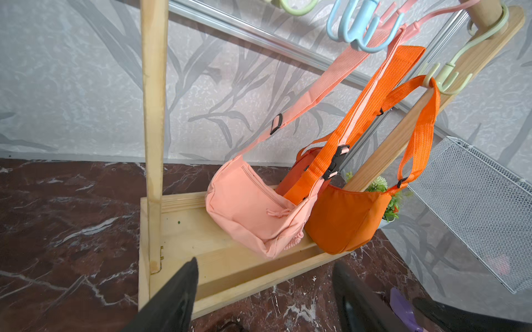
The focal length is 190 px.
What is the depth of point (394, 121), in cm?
77.6
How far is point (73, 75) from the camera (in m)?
0.39
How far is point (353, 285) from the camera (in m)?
0.07
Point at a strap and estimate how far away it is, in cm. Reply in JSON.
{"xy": [300, 190], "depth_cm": 45.1}
